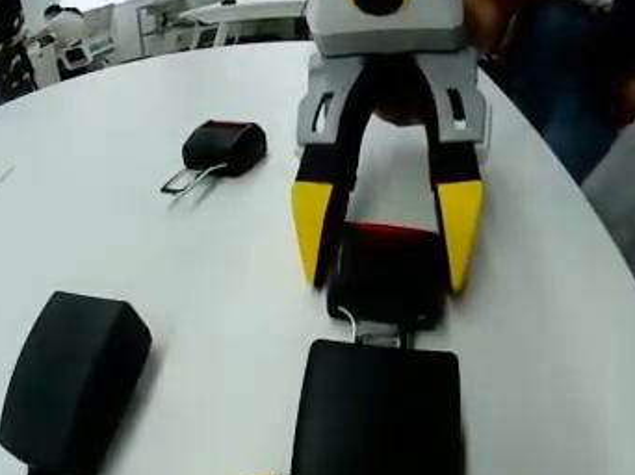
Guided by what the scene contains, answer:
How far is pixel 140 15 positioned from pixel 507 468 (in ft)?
15.547

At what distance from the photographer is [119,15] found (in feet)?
11.203

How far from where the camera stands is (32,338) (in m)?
0.131

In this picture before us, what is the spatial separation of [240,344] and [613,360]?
175 millimetres

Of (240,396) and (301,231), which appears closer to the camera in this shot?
(240,396)

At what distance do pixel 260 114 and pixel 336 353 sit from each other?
29.8 cm

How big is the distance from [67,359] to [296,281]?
0.111 metres

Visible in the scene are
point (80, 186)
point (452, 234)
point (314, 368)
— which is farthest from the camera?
point (80, 186)

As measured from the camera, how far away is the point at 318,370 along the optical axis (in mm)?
114

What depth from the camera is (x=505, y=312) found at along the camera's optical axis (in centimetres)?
16.9

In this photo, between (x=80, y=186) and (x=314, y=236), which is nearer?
(x=314, y=236)

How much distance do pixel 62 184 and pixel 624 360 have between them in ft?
1.379

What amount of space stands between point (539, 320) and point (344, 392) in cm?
11.5

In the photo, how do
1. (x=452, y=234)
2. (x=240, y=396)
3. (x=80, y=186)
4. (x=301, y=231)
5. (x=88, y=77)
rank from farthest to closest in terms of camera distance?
(x=88, y=77) > (x=80, y=186) > (x=301, y=231) > (x=452, y=234) > (x=240, y=396)

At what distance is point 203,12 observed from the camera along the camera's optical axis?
67.34 inches

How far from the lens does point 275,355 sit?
0.157 m

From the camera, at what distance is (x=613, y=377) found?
13.5 cm

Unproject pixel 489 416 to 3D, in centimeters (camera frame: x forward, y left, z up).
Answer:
(12.9, -6.5, -6.7)

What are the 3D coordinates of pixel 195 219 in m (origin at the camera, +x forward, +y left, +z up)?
(0.234, 0.074, 0.012)

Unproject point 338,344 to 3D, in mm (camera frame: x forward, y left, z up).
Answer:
(121, -7, -34)

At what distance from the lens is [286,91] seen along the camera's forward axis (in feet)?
1.372

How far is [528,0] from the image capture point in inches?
8.70
